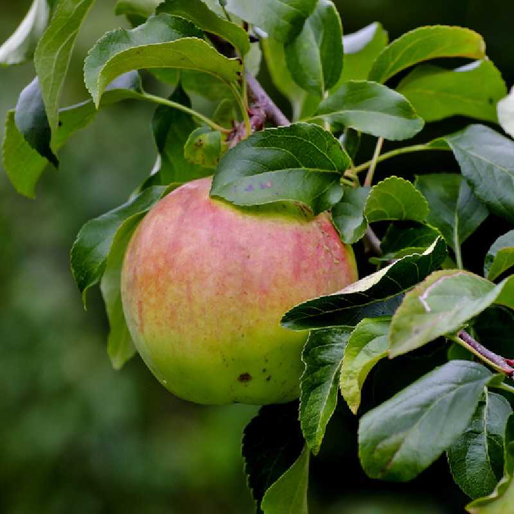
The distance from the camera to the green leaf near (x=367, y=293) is 408 millimetres.
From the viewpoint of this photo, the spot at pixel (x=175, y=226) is 431 millimetres away.
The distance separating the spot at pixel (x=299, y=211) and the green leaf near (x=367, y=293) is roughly 46 millimetres.
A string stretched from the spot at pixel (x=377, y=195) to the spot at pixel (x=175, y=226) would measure 73 millimetres.
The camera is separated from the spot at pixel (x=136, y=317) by 441 millimetres.
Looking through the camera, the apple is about 416 millimetres away.
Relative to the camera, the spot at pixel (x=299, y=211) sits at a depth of 437 millimetres.
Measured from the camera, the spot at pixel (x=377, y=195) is 439 millimetres away.
